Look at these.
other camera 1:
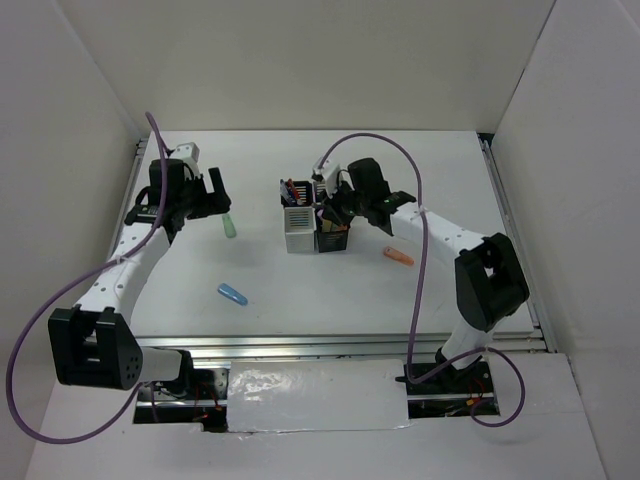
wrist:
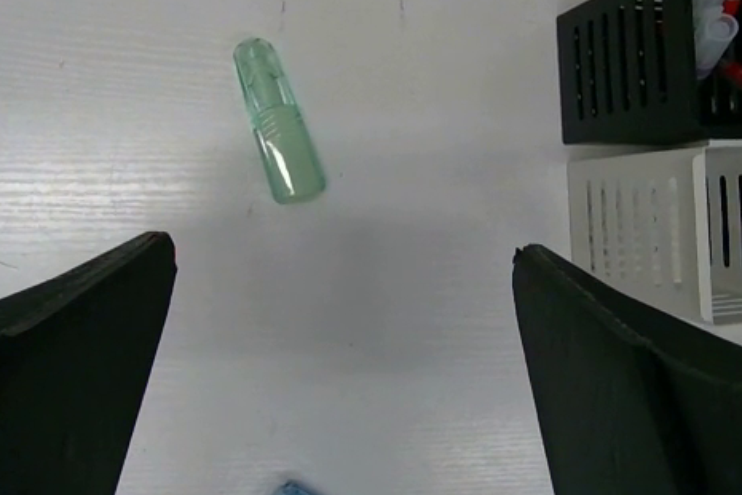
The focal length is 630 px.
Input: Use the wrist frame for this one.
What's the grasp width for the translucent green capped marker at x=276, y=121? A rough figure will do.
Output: The width of the translucent green capped marker at x=276, y=121 is 3 cm.
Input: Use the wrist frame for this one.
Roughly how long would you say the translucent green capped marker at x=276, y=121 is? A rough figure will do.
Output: The real-world length of the translucent green capped marker at x=276, y=121 comes to approximately 9 cm.
